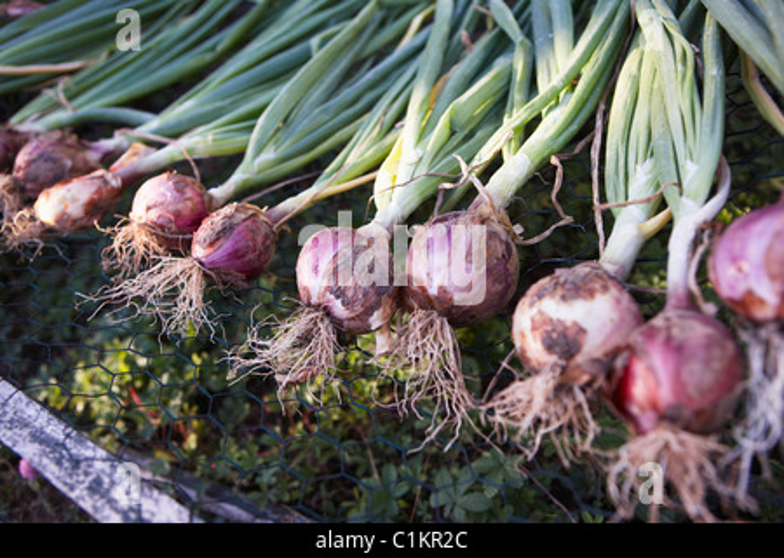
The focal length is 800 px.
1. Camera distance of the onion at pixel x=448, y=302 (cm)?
47.2 cm
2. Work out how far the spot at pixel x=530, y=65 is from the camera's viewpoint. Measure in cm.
60.3 cm
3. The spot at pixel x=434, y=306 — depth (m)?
0.478 m
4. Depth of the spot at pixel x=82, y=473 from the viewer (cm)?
51.5 cm
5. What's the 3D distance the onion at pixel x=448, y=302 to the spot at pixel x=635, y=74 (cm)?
21.1 cm
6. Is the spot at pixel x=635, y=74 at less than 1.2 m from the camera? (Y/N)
Y
